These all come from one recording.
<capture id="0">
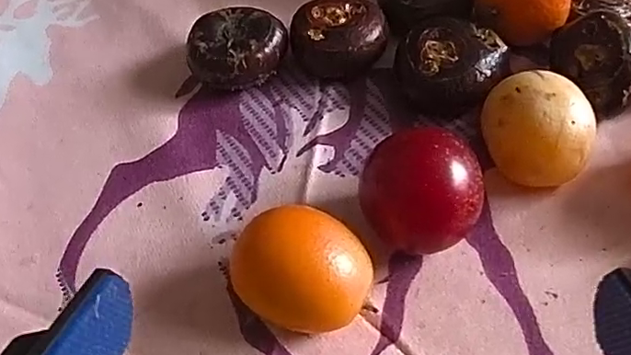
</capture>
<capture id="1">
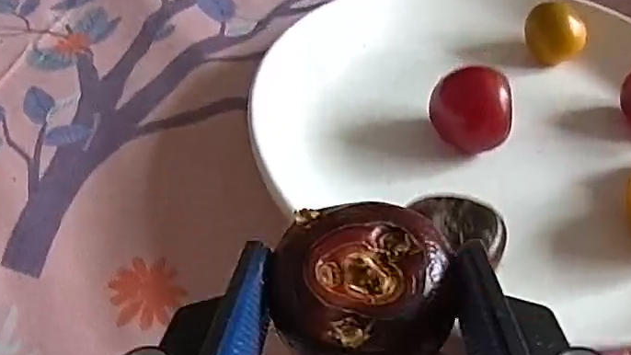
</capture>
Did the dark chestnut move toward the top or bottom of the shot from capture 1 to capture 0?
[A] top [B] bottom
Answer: [A] top
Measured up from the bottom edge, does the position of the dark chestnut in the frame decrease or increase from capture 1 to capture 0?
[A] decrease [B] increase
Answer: [B] increase
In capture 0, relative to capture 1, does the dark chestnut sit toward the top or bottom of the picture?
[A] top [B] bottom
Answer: [A] top
